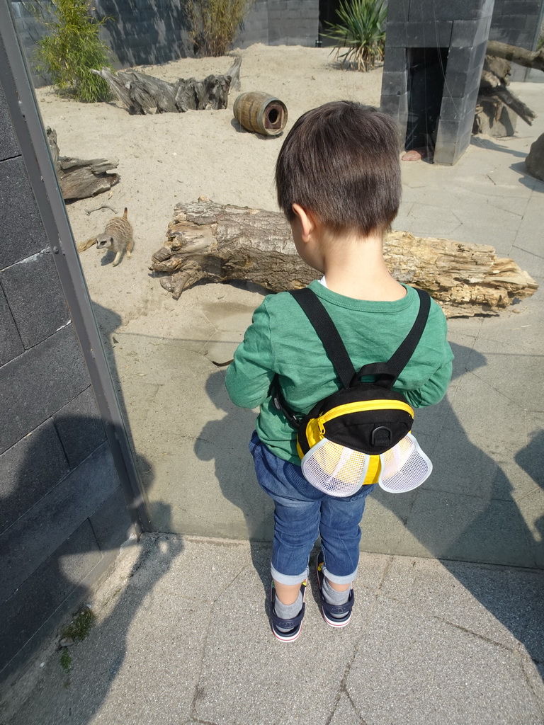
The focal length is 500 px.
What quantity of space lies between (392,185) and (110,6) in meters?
7.80

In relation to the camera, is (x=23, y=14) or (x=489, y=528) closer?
(x=489, y=528)

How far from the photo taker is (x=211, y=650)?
5.58 feet

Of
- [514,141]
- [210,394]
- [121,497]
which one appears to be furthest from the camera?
[514,141]

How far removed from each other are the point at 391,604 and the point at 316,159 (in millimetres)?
1559

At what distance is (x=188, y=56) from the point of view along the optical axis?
8.68 metres

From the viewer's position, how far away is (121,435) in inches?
72.2

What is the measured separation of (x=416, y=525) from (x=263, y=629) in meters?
0.78

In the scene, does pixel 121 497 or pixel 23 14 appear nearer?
pixel 121 497

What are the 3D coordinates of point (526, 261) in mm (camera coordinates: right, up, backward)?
(2144, 850, -4199)

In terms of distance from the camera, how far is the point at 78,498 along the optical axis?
172 centimetres

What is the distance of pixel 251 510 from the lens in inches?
87.1

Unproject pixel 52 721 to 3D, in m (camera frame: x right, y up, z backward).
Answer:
(-0.68, -1.11, -1.55)

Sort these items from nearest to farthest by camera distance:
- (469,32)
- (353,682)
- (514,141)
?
(353,682), (469,32), (514,141)

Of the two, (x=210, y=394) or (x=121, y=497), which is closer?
(x=121, y=497)

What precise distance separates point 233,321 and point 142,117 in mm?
4083

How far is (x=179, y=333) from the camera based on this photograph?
139 inches

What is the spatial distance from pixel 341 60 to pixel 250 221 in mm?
5533

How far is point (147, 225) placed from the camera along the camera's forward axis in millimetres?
4660

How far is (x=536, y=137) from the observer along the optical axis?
6.83 m

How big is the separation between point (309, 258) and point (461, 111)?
6606 millimetres

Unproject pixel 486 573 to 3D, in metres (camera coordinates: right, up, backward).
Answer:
(0.83, -0.81, -1.92)

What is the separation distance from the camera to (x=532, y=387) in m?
2.80
